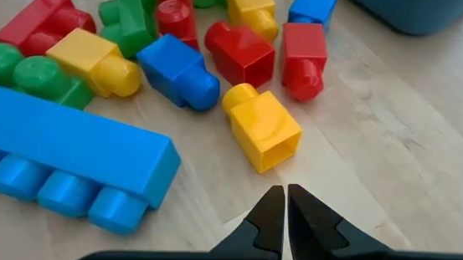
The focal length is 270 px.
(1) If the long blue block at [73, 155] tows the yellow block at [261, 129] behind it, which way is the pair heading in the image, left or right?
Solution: Left.
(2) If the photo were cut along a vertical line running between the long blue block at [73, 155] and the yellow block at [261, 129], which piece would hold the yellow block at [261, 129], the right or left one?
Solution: Right.
